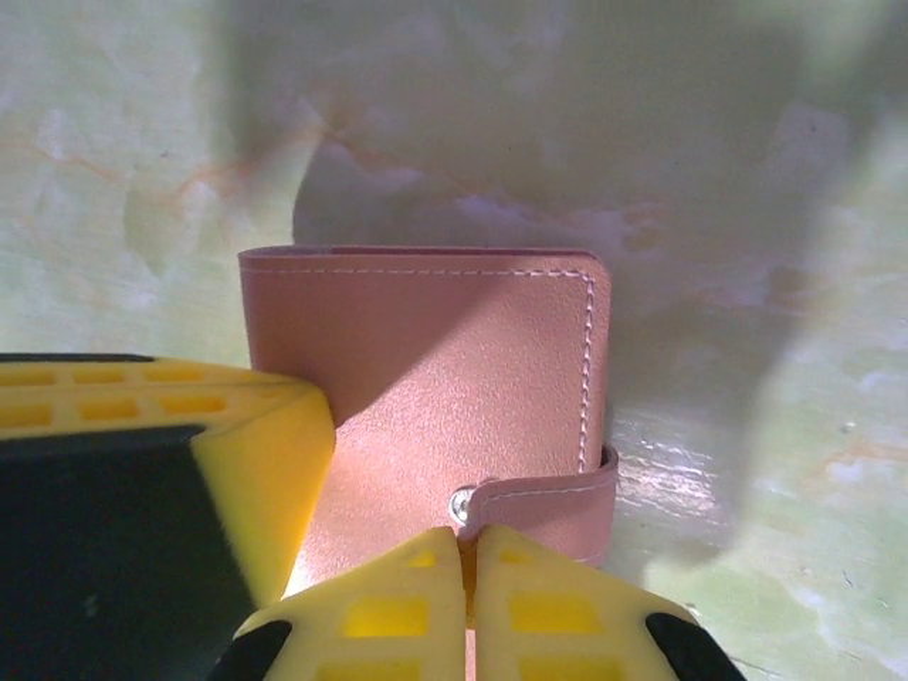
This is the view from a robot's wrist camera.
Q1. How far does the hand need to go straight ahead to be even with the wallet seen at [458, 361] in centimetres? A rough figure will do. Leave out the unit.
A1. 3

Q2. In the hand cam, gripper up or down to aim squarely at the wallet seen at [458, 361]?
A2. up

